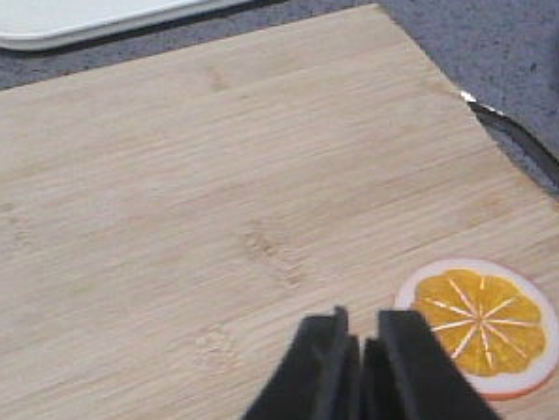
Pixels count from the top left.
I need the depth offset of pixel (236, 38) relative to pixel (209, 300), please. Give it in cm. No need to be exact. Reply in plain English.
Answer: Just about 10cm.
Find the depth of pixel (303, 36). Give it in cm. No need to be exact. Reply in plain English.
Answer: Maybe 43cm.
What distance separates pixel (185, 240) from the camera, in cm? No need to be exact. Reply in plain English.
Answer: It's 34cm away.
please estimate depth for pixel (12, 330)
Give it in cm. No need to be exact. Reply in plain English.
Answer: I'd estimate 31cm.
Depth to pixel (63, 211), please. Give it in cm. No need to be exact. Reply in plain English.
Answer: The depth is 35cm.
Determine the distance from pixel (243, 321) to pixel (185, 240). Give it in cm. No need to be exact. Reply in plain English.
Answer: 4cm
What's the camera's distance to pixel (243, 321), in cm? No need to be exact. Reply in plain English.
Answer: The camera is 32cm from pixel (243, 321).
